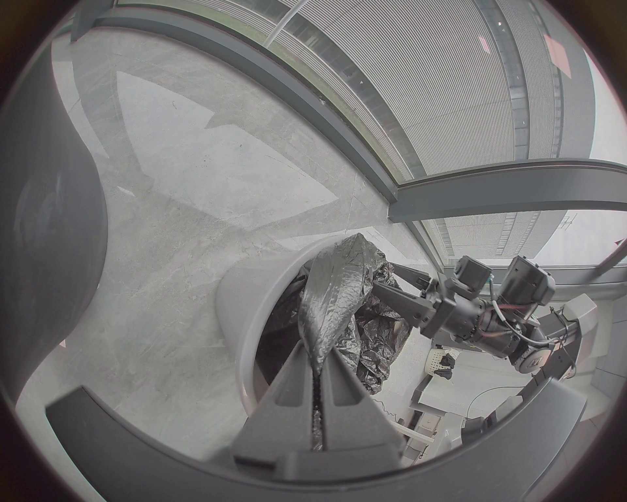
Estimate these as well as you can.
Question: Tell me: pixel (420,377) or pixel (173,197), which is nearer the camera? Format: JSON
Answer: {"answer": "pixel (173,197)"}

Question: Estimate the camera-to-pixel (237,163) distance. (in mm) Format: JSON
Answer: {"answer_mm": 306}

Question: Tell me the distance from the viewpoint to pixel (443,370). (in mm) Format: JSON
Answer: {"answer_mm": 1315}

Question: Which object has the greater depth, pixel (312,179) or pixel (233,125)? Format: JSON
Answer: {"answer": "pixel (312,179)"}

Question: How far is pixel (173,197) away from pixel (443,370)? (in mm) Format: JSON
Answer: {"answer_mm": 2400}

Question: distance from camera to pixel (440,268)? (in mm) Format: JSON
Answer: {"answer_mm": 1499}

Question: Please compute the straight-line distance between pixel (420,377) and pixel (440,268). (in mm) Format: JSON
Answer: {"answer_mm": 1314}

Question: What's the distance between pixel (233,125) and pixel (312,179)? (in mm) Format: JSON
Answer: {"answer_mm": 236}

